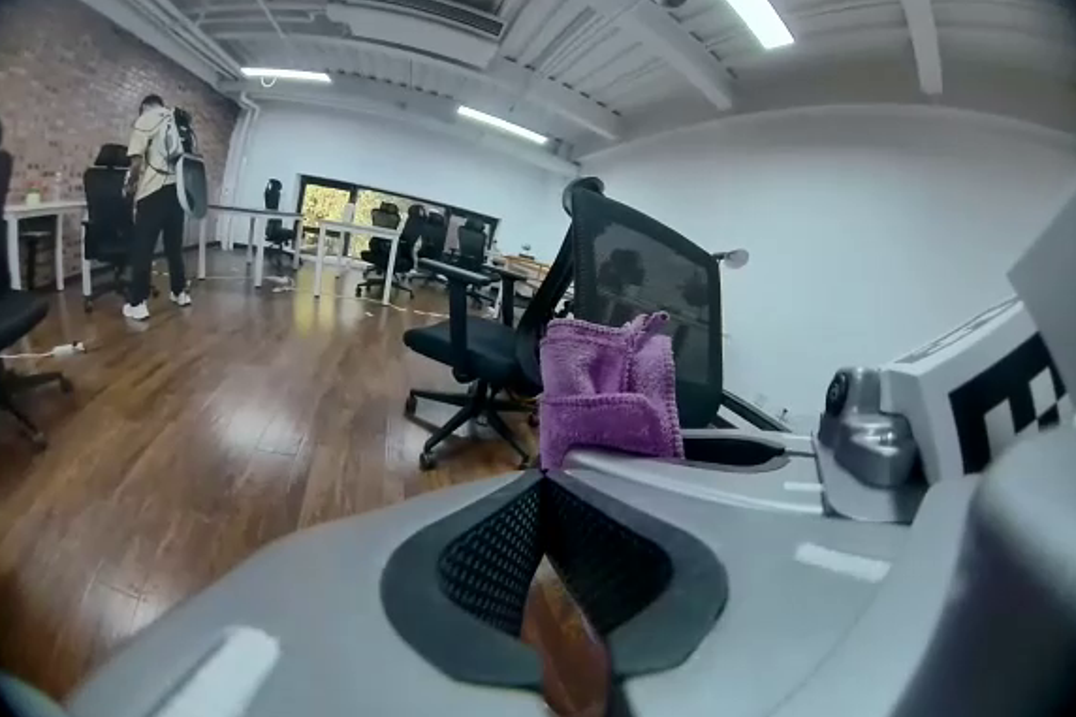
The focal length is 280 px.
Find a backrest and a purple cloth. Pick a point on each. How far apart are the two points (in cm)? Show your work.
Backrest: at (634, 268), depth ≈ 49.4 cm
Purple cloth: at (608, 381), depth ≈ 13.4 cm
Gap in the image plane ≈ 20.2 cm
Depth gap = 49.4 - 13.4 = 36.0 cm
Distance = sqrt(gap in the image plane^2 + depth gap^2) = sqrt(20.2^2 + 36.0^2) = 41.3 cm
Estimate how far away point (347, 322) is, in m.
2.046
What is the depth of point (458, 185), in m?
4.339
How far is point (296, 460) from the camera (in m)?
0.769
